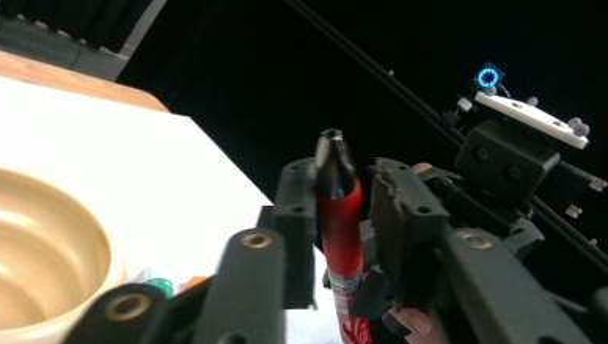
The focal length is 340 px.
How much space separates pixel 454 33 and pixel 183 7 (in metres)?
1.017

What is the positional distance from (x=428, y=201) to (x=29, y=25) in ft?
8.376

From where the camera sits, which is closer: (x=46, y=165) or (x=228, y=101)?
(x=46, y=165)

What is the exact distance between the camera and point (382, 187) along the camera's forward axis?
0.092 metres

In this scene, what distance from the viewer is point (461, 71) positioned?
3.616 feet

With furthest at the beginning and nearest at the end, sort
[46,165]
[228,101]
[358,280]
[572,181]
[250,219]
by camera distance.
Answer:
[228,101]
[250,219]
[46,165]
[572,181]
[358,280]

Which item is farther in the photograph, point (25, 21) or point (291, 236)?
point (25, 21)

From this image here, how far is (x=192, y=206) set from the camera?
0.417 metres

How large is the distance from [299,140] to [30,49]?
1.532 meters

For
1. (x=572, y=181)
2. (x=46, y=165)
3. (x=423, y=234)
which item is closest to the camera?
(x=423, y=234)

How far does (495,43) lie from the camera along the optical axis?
1060 millimetres

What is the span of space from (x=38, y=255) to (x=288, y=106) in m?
1.144

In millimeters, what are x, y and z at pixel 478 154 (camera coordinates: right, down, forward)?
(99, -10, 190)

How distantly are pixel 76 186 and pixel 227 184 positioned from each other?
238 mm

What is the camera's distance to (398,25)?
1178 millimetres

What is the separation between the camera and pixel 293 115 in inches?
49.69

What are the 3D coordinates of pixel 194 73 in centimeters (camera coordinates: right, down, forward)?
(-45.0, -40.5, 141.2)

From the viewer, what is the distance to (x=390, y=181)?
0.303ft

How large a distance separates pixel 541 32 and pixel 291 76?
2.663 ft

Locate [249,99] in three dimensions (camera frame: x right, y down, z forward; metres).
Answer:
(-0.211, -0.278, 1.326)

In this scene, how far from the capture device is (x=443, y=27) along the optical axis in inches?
44.04

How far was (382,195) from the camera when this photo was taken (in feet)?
0.300

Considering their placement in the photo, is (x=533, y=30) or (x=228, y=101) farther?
(x=228, y=101)
